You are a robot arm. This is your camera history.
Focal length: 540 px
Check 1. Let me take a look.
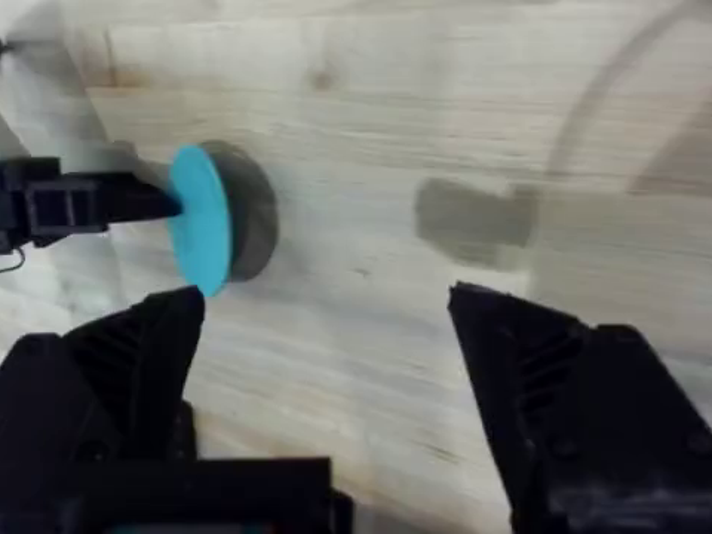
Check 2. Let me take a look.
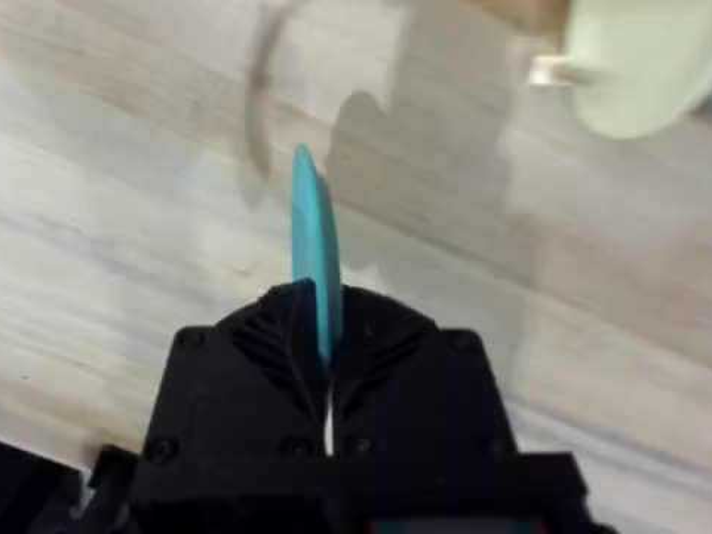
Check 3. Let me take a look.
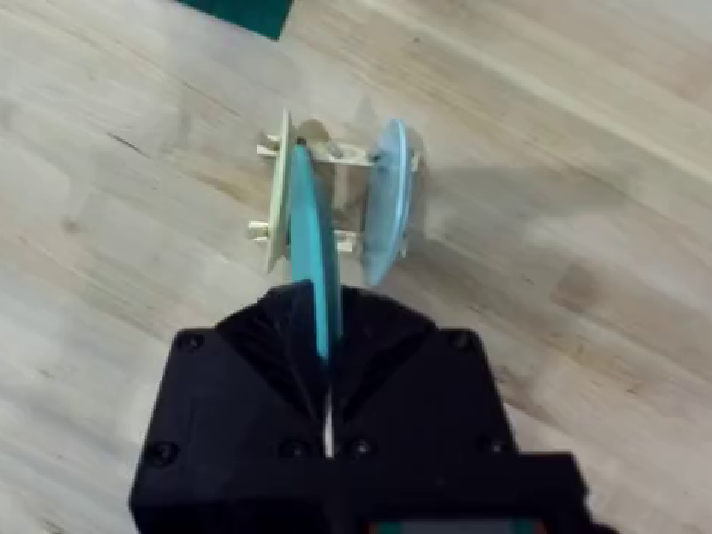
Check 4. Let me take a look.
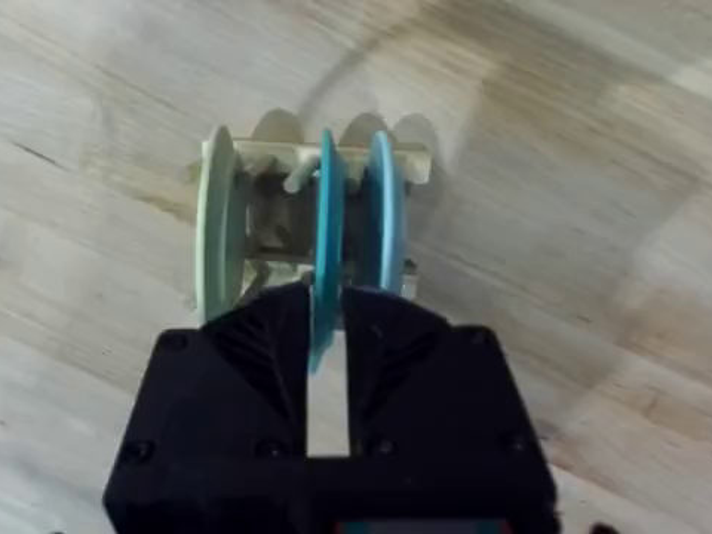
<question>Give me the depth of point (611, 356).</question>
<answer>0.333m</answer>
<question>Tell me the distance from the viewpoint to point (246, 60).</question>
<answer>0.294m</answer>
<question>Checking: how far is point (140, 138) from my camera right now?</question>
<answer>0.314m</answer>
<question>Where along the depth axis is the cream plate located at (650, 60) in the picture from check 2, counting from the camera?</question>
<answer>0.245m</answer>
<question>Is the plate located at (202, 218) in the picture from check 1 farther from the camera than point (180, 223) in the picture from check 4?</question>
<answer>yes</answer>
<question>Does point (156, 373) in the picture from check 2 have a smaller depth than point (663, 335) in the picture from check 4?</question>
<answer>no</answer>
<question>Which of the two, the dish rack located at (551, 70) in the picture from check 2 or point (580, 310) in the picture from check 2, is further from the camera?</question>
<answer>point (580, 310) in the picture from check 2</answer>
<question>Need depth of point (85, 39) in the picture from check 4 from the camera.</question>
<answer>0.297m</answer>
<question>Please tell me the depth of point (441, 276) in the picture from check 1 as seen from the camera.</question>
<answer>0.355m</answer>
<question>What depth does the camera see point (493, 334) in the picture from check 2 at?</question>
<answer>0.398m</answer>
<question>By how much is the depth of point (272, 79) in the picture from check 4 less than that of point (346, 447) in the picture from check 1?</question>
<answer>0.140m</answer>
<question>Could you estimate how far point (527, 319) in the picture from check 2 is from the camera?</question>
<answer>0.393m</answer>
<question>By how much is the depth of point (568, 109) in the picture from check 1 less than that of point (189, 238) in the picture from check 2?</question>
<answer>0.074m</answer>
